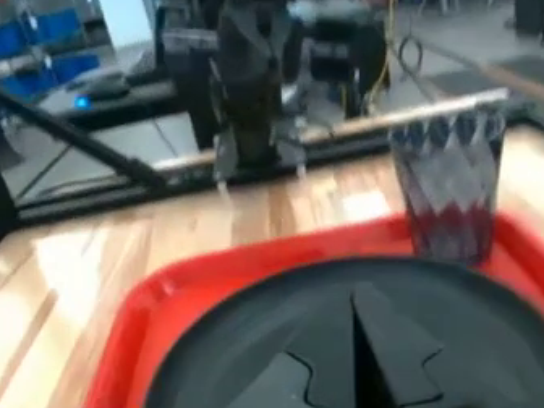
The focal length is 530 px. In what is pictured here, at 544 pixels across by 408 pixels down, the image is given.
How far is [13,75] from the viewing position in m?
4.878

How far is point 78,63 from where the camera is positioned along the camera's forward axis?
16.219 feet

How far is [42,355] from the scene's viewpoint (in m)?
0.449

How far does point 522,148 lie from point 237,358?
453 mm

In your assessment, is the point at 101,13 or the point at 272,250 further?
the point at 101,13

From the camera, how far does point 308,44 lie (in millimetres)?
498

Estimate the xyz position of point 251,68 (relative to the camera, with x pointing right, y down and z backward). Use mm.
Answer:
(-17, -115, -451)

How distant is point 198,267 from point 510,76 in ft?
12.739

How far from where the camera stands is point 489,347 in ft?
1.075

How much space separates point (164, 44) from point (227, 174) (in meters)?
0.249

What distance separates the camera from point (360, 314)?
0.088 m

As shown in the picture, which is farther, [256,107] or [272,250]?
[256,107]

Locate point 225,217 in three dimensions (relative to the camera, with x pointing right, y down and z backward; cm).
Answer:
(-5.4, 1.7, -62.6)

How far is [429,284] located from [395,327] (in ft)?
1.055

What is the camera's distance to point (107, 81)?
1.200 metres

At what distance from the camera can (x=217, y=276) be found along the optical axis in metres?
0.499

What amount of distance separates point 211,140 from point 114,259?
0.598 meters

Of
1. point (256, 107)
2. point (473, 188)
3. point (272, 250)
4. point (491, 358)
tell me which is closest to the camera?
point (491, 358)

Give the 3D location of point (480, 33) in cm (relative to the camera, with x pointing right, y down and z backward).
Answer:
(204.8, -167.7, -512.8)

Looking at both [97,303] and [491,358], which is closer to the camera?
[491,358]

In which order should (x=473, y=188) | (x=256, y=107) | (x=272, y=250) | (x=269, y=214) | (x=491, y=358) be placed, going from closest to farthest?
(x=491, y=358)
(x=473, y=188)
(x=272, y=250)
(x=269, y=214)
(x=256, y=107)

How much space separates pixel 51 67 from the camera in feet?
16.042

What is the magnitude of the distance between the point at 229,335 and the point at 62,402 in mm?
135
